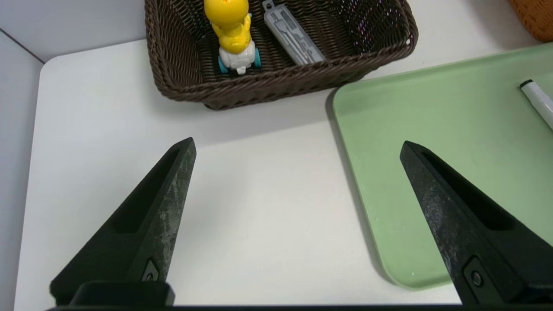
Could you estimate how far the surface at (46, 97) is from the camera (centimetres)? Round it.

About 42 centimeters.

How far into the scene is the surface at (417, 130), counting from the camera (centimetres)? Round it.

I'd say 37 centimeters.

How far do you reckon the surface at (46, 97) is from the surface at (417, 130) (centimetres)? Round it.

Around 55 centimeters.

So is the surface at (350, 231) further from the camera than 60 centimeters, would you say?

no

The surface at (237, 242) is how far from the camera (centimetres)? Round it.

It's about 33 centimeters away.

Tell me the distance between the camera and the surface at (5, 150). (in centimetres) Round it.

That's 37 centimeters.

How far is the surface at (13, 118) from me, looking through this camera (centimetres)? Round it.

38 centimeters.

